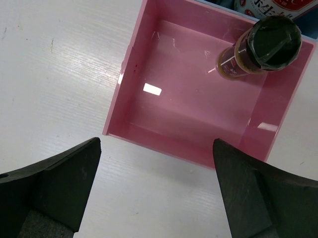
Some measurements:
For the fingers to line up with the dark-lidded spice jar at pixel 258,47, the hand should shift 8 cm right.
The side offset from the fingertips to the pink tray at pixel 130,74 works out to 3 cm left.
